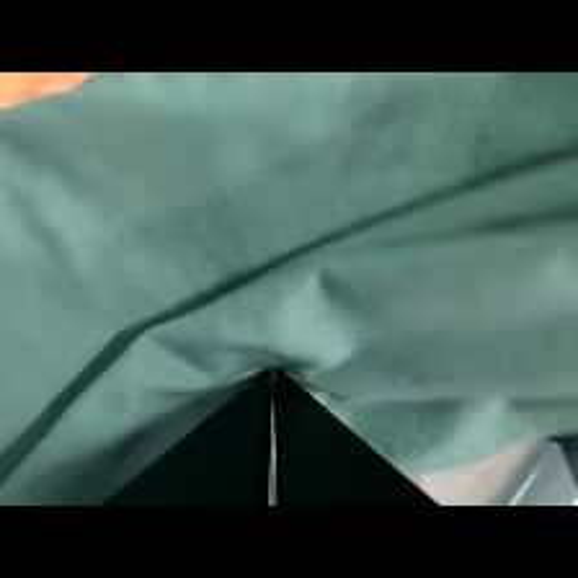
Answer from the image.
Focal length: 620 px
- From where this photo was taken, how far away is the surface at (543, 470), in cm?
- 38.1 centimetres from the camera.
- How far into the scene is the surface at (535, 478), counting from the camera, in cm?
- About 37.9 centimetres.
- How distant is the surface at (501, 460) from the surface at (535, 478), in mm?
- The distance is about 44 millimetres.
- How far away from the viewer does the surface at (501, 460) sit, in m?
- About 0.353 metres from the camera.
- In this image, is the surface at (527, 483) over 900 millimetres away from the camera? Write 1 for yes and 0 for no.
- 0
